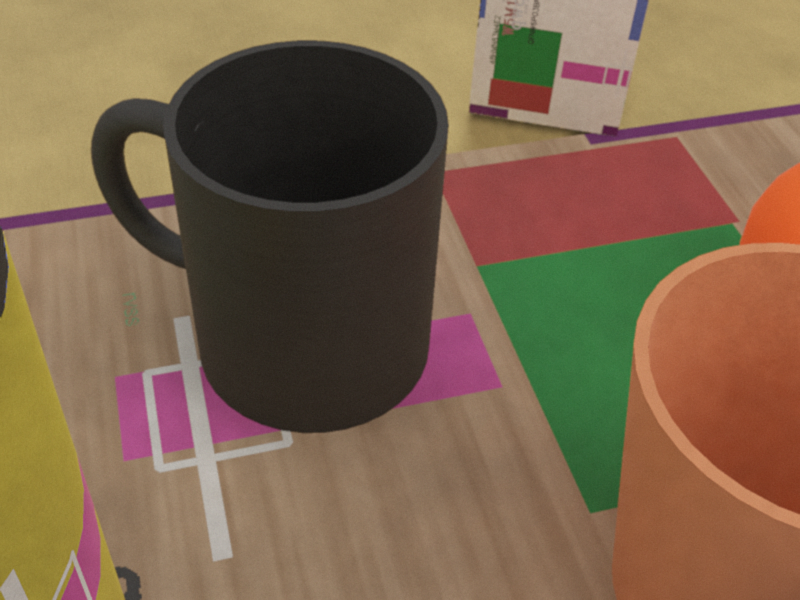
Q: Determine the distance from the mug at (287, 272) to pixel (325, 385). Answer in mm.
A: About 46 mm
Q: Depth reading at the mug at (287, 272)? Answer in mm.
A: About 259 mm
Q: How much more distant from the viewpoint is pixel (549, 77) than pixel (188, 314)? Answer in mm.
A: About 63 mm
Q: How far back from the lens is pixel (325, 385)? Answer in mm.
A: About 293 mm
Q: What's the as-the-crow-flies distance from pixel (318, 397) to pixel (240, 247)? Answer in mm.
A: About 60 mm
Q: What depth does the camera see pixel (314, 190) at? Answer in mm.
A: About 333 mm
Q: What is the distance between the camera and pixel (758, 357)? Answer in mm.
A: About 259 mm
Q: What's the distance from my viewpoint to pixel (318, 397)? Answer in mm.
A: About 296 mm
